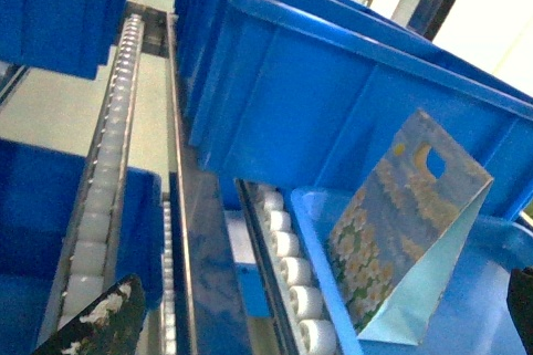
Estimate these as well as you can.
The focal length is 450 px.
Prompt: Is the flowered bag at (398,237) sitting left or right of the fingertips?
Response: Right

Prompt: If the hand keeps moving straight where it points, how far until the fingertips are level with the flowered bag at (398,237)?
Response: 19 centimetres

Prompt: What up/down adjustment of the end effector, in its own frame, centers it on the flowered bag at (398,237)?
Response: Down: 13 centimetres

